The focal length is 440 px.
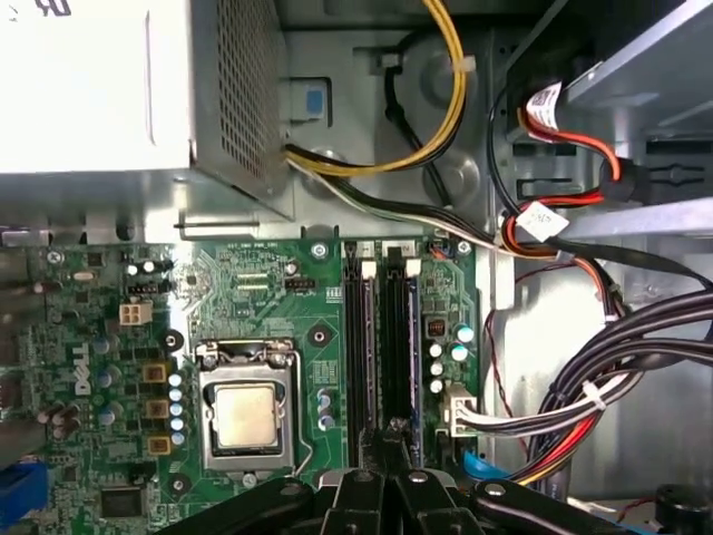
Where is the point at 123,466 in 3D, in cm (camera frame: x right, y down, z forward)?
(-11.9, 9.9, 22.5)

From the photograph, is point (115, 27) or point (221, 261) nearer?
point (115, 27)

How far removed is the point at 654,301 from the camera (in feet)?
0.586

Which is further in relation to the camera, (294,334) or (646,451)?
(646,451)

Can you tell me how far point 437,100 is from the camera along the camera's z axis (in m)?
0.232

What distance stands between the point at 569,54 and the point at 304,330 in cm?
16.4

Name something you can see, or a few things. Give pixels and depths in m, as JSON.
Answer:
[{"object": "CPU", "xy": [247, 414], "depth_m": 0.219}]

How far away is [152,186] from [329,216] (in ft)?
0.446

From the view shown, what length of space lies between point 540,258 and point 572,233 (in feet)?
0.179

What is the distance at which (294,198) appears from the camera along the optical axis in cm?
23.2

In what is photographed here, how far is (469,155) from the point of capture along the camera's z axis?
0.763 feet

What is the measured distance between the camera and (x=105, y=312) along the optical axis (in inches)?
8.74

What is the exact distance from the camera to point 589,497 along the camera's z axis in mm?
248

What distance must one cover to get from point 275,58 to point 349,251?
0.092m

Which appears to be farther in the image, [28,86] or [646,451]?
[646,451]

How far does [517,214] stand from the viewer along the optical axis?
163 mm

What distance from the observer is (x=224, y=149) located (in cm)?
10.0

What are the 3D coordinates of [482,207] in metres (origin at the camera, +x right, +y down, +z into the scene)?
(0.068, -0.035, 0.233)
